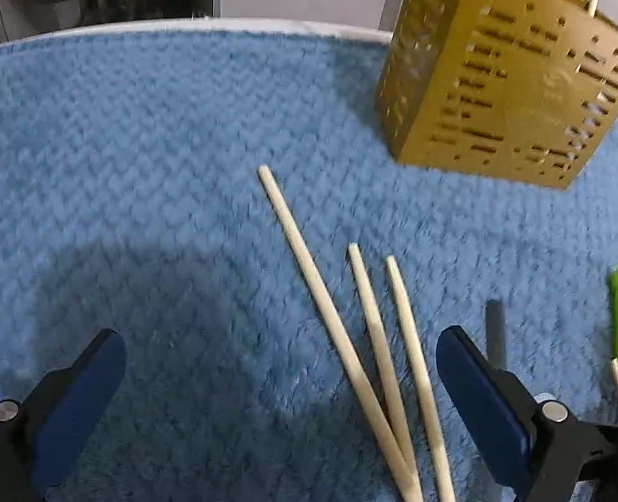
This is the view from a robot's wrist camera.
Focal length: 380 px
[request] checking depth order, point (x=422, y=80) or point (x=228, y=318) nearer the camera?
[reply] point (x=228, y=318)
[request] What's the range from the camera to point (x=159, y=438) in cm?
[reply] ~12.1 centimeters
[request] I'm checking: point (x=439, y=91) further than 40 centimeters from the camera?
[reply] no
